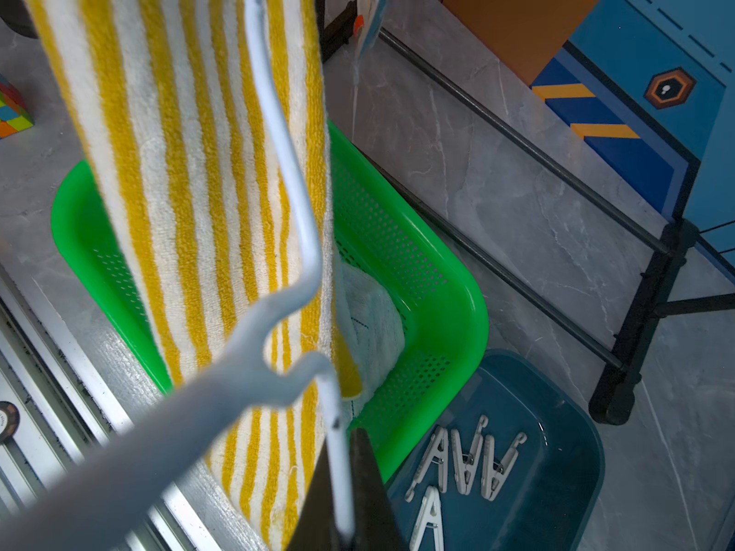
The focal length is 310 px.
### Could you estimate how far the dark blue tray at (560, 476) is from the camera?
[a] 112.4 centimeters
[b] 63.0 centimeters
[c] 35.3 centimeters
c

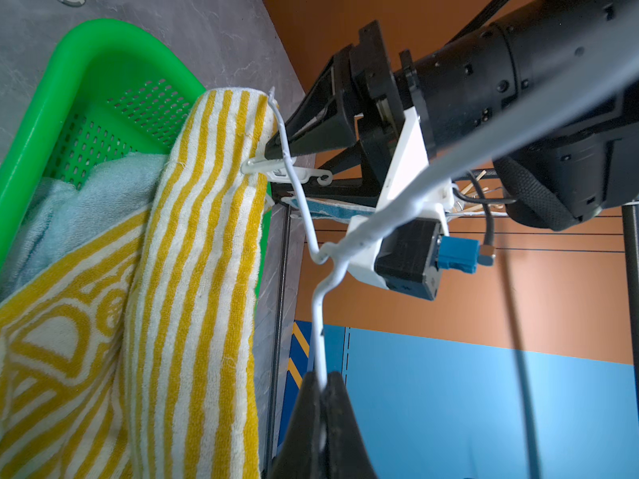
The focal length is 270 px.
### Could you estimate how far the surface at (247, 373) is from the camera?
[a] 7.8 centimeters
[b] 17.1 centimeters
b

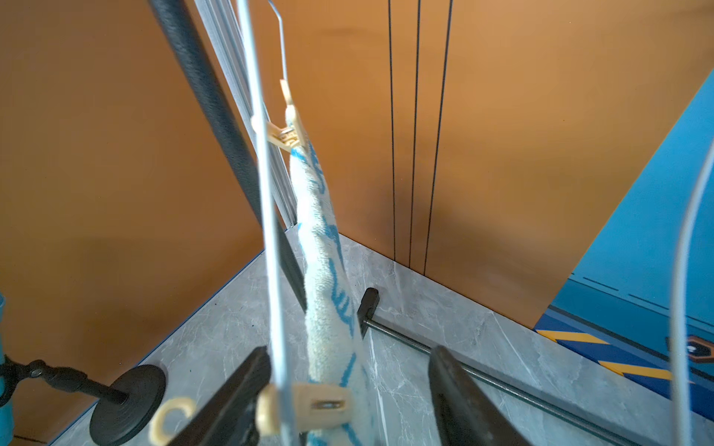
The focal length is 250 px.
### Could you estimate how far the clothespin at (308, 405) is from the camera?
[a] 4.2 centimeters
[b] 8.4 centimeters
b

